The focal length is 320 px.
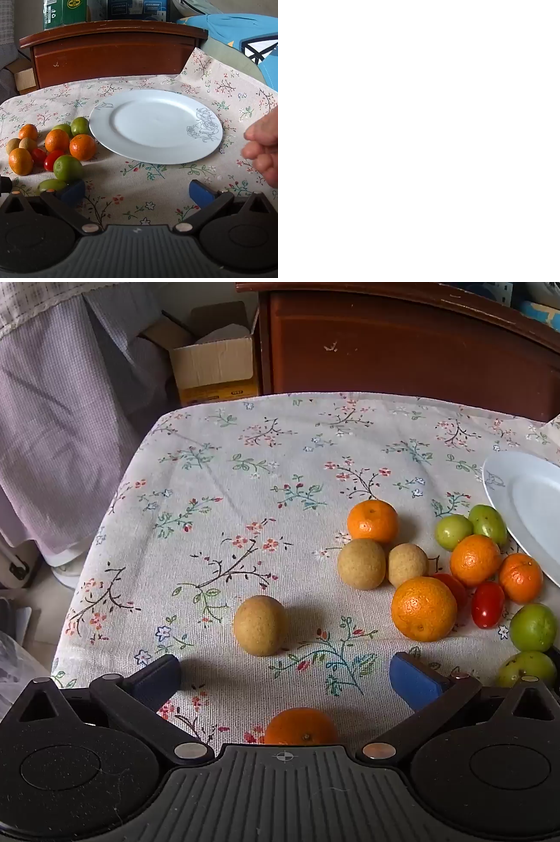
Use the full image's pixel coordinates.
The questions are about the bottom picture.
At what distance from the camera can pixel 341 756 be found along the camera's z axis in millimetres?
57

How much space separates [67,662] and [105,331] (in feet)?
1.358

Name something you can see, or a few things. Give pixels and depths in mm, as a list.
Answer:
- small orange (302, 726): 108 mm
- cardboard box (212, 364): 405 mm
- dark wooden cabinet (414, 346): 277 mm
- lone tan round fruit (260, 626): 142 mm
- large orange (424, 608): 140 mm

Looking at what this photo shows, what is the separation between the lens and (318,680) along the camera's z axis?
0.145 meters

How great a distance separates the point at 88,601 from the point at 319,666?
0.143m

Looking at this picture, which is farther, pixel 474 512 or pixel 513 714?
pixel 474 512

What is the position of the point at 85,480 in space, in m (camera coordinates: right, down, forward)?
(-0.305, -0.132, 0.430)

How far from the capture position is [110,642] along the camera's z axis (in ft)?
0.518

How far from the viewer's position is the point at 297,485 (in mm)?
242

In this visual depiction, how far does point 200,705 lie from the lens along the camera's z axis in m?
0.138

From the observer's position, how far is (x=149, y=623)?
0.168 meters

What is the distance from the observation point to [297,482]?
0.244 metres

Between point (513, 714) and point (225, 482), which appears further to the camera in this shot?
point (225, 482)

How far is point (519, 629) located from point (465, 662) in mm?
37

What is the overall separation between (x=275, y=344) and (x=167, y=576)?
0.272 metres

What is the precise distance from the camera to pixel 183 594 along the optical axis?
0.180m

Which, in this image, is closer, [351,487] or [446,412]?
[351,487]

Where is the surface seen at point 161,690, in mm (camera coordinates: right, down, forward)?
(-48, 51, 116)
